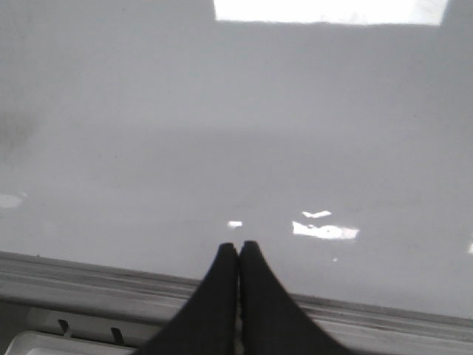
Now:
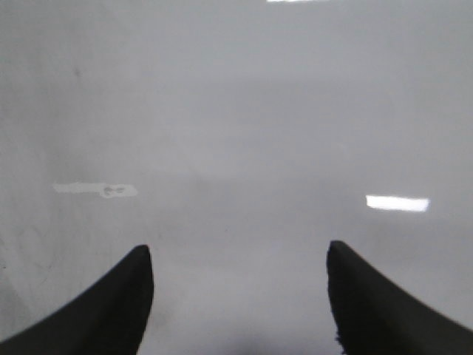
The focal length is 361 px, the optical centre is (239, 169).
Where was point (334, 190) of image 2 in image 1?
out of view
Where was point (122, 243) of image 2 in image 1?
out of view
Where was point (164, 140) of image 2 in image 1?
out of view
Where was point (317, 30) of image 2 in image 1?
out of view
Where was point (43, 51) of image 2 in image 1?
out of view
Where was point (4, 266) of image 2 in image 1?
out of view
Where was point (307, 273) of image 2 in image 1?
[228, 63]
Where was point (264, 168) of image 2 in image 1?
out of view
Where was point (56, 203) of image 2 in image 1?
out of view
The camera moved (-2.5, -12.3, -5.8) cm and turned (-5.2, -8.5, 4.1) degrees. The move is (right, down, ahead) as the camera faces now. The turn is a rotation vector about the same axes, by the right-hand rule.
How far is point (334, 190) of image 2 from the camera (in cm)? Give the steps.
Same point in image 1: out of view, so can't triangulate
Depth by eye: about 20.8 cm
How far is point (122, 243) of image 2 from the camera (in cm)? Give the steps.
Same point in image 1: out of view, so can't triangulate
Depth by eye: about 24.1 cm
